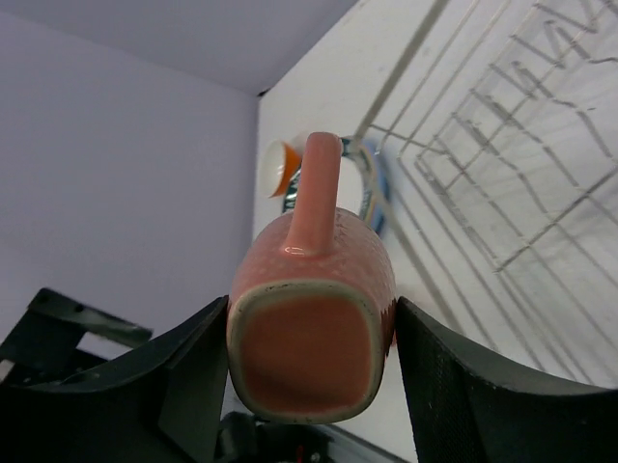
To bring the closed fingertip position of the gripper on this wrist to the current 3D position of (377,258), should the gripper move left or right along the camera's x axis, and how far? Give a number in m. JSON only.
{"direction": "right", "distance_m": 0.021}

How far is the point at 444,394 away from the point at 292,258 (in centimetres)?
5.2

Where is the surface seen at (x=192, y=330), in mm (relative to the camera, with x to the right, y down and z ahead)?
(-32, 24, 97)

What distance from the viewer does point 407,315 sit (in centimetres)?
12.0

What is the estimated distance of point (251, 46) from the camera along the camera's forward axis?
0.817 m

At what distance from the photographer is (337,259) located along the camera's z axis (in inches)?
4.28

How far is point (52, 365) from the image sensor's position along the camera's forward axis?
31.7cm

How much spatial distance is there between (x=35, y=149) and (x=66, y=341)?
600 mm

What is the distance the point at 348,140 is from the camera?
1.833 feet

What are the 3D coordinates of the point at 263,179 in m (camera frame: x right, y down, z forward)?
(-0.111, -0.119, 0.788)

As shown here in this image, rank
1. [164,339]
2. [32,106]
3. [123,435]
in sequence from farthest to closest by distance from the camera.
[32,106] > [164,339] > [123,435]

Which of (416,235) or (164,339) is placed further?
(416,235)

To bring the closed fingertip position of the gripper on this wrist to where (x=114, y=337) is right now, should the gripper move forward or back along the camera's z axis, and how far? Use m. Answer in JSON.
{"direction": "forward", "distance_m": 0.155}

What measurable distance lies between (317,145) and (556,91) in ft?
1.067

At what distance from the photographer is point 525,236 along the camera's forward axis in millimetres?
353

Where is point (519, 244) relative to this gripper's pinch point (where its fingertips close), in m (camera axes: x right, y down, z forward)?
(0.193, -0.011, 0.209)

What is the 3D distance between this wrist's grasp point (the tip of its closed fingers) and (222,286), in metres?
0.800

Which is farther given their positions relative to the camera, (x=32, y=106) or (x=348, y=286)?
(x=32, y=106)

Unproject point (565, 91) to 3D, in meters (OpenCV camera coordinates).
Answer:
(0.222, -0.131, 0.334)

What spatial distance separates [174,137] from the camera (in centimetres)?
89.1

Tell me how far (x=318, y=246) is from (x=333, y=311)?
1.9 centimetres

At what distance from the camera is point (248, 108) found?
1005 mm

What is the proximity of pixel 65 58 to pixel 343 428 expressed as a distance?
0.901 meters

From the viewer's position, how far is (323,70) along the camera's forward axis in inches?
28.30

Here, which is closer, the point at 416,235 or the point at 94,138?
the point at 416,235

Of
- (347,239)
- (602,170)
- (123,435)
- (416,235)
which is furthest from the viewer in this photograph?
(416,235)

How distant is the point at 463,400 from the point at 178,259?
86.2 centimetres
